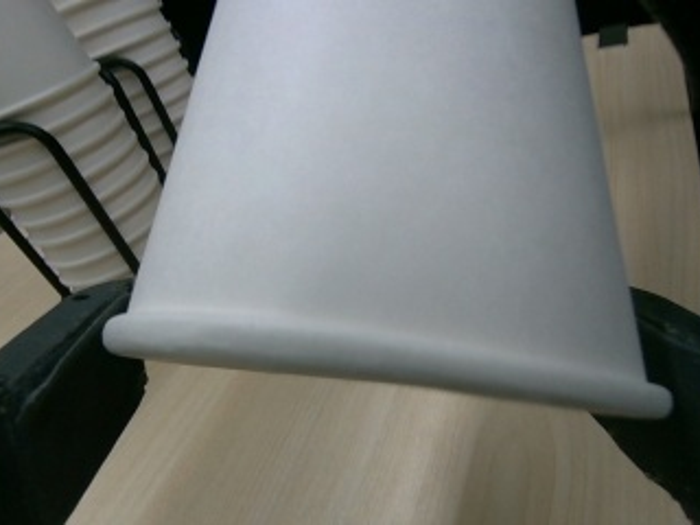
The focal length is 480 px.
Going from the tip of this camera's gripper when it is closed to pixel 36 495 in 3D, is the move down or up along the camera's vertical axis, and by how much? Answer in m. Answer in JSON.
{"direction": "down", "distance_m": 0.023}

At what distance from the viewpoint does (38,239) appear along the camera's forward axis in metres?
0.26

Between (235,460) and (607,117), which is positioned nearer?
(235,460)

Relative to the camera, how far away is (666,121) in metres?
0.29

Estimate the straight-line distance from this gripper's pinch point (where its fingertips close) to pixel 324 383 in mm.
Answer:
108

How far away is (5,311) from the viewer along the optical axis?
0.34m

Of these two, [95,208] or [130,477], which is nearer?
[130,477]

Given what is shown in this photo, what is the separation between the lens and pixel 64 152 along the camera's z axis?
0.745 ft

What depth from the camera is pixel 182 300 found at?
5.9cm

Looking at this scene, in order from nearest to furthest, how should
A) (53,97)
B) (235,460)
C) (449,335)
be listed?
(449,335) → (235,460) → (53,97)

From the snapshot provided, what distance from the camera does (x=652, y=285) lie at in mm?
204

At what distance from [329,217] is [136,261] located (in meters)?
0.25

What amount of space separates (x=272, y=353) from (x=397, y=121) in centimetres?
3.3

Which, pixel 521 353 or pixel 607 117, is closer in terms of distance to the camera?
pixel 521 353

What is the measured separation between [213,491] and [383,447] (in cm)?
7.0

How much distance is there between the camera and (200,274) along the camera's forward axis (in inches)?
2.35

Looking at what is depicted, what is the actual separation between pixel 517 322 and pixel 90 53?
1.022 ft

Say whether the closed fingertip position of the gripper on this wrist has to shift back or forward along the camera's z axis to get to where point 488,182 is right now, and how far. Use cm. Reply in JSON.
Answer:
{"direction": "back", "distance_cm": 5.3}

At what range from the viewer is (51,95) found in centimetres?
22.2

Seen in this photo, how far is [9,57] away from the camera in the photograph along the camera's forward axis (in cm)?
21.1

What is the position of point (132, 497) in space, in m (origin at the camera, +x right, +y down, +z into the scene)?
(-0.090, 0.098, 0.190)

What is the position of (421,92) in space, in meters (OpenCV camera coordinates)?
(0.009, -0.022, 0.062)

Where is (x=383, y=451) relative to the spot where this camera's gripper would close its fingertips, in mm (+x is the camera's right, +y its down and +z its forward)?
(11, 63, 64)

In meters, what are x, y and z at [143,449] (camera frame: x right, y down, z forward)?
(-0.094, 0.085, 0.208)

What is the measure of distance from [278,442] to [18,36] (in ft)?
0.73

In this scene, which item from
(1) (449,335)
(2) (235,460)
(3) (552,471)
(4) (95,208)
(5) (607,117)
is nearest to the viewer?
(1) (449,335)

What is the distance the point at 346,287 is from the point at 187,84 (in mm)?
329
